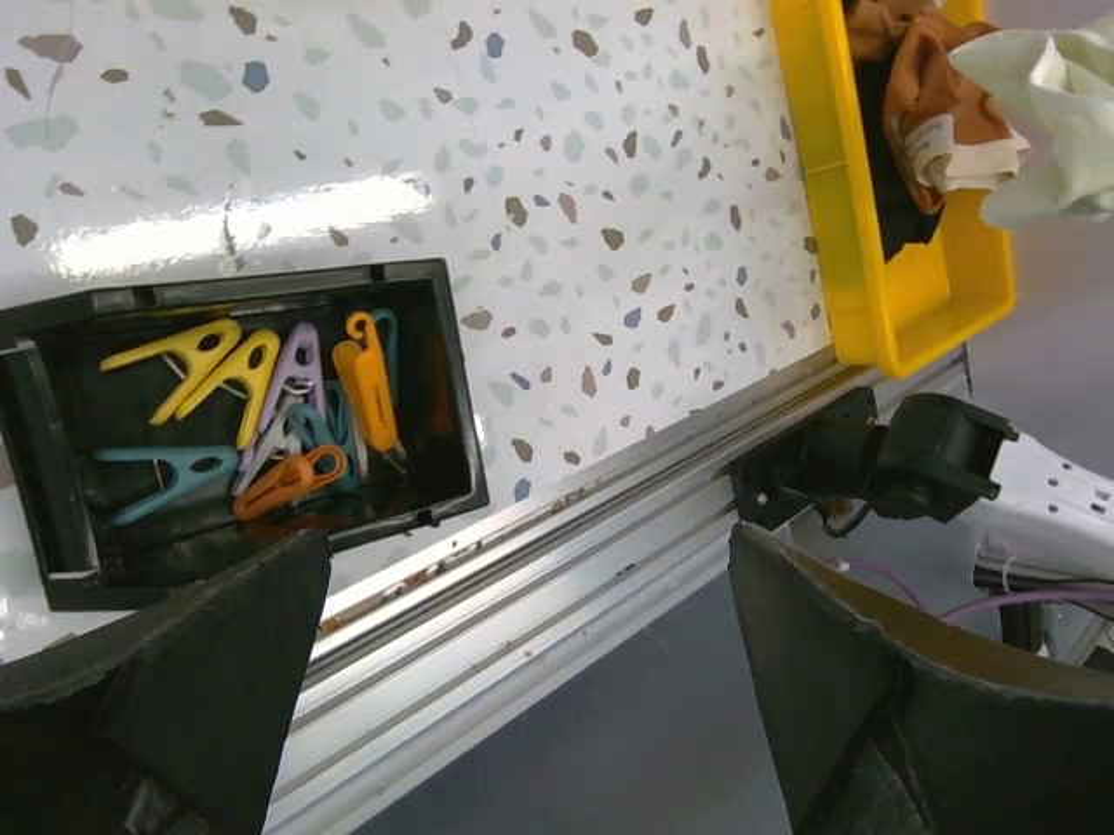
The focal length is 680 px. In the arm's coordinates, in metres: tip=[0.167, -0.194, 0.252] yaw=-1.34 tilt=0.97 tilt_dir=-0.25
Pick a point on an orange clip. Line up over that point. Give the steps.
Orange clip: pixel (291, 479)
Spot straight below the gripper: (307, 467)
Gap right in the picture ≈ -0.002 m
Gap up in the picture ≈ -0.007 m
Picture right, in the arm's axes = (cos(yaw), sin(yaw)) = (cos(-1.34), sin(-1.34)) = (0.229, -0.973)
Picture up, in the arm's axes = (-sin(yaw), cos(yaw)) = (0.973, 0.229)
Move = gap right × picture right + gap up × picture up = -0.002 × (0.229, -0.973) + (-0.007) × (0.973, 0.229) = (-0.007, 0.000) m
Target = tip + move = (0.167, -0.194) + (-0.007, 0.000) = (0.160, -0.194) m
Distance to move = √((-0.007)² + 0.000²) = 0.007 m
Already lined up (within 0.02 m)? 0.007 < 0.02, so yes
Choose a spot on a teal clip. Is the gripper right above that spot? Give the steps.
Teal clip: pixel (338, 409)
Spot straight below the gripper: (307, 467)
Gap right in the picture ≈ 0.027 m
Gap up in the picture ≈ 0.026 m
Picture right, in the arm's axes = (cos(yaw), sin(yaw)) = (cos(-1.34), sin(-1.34)) = (0.229, -0.973)
Picture up, in the arm's axes = (-sin(yaw), cos(yaw)) = (0.973, 0.229)
Move = gap right × picture right + gap up × picture up = 0.027 × (0.229, -0.973) + 0.026 × (0.973, 0.229) = (0.031, -0.020) m
Target = tip + move = (0.167, -0.194) + (0.031, -0.020) = (0.198, -0.214) m
Distance to move = √(0.031² + (-0.020)²) = 0.037 m
Lined up (within 0.02 m)? 0.037 ≥ 0.02, so no
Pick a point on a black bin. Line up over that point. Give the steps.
Black bin: pixel (63, 409)
Spot straight below the gripper: (307, 467)
Gap right in the picture ≈ -0.089 m
Gap up in the picture ≈ 0.026 m
Picture right, in the arm's axes = (cos(yaw), sin(yaw)) = (cos(-1.34), sin(-1.34)) = (0.229, -0.973)
Picture up, in the arm's axes = (-sin(yaw), cos(yaw)) = (0.973, 0.229)
Move = gap right × picture right + gap up × picture up = -0.089 × (0.229, -0.973) + 0.026 × (0.973, 0.229) = (0.005, 0.093) m
Target = tip + move = (0.167, -0.194) + (0.005, 0.093) = (0.172, -0.101) m
Distance to move = √(0.005² + 0.093²) = 0.093 m
Already lined up (within 0.02 m)? 0.093 ≥ 0.02, so no
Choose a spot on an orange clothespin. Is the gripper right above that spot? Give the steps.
Orange clothespin: pixel (361, 366)
Spot straight below the gripper: (307, 467)
Gap right in the picture ≈ 0.027 m
Gap up in the picture ≈ 0.047 m
Picture right, in the arm's axes = (cos(yaw), sin(yaw)) = (cos(-1.34), sin(-1.34)) = (0.229, -0.973)
Picture up, in the arm's axes = (-sin(yaw), cos(yaw)) = (0.973, 0.229)
Move = gap right × picture right + gap up × picture up = 0.027 × (0.229, -0.973) + 0.047 × (0.973, 0.229) = (0.052, -0.016) m
Target = tip + move = (0.167, -0.194) + (0.052, -0.016) = (0.219, -0.210) m
Distance to move = √(0.052² + (-0.016)²) = 0.054 m
Lined up (within 0.02 m)? 0.054 ≥ 0.02, so no
